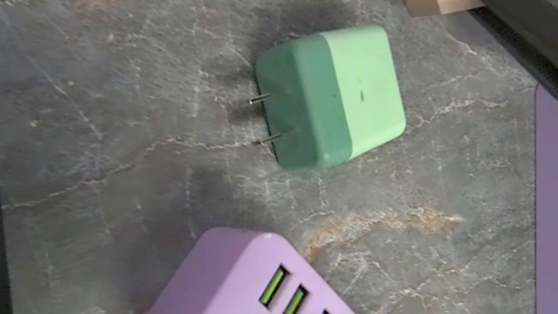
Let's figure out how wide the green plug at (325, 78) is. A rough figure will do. Looks like 5 centimetres.
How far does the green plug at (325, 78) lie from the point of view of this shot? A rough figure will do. Somewhere near 17 centimetres.
